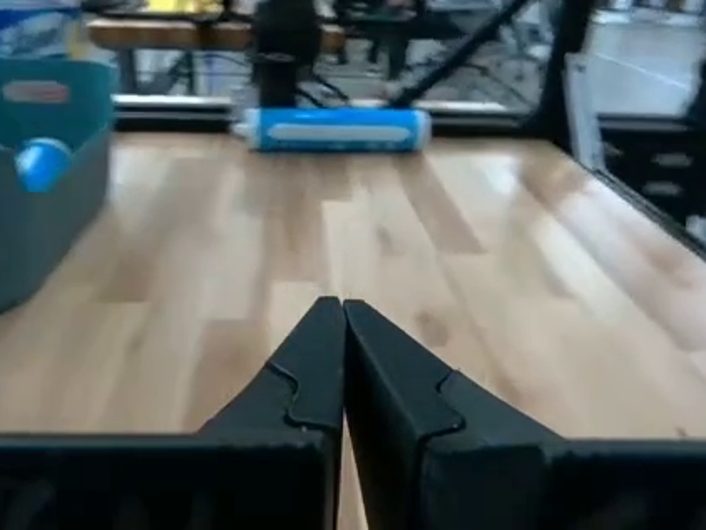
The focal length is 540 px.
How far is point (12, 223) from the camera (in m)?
0.336
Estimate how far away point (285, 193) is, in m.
0.549
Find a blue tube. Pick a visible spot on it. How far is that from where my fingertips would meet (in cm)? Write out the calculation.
Where the fingertips would meet: pixel (351, 329), depth ≈ 11.0 cm
Blue tube: pixel (281, 129), depth ≈ 63.3 cm
Forward = object depth - fingertip depth = 63.3 - 11.0 = 52.3 cm
Right of the fingertips ≈ -3.3 cm
Down from the fingertips ≈ -14.1 cm
Total distance = sqrt(forward^2 + right^2 + down^2) = sqrt(52.3^2 + (-3.3)^2 + (-14.1)^2) = 54.3 cm
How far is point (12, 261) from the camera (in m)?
0.349
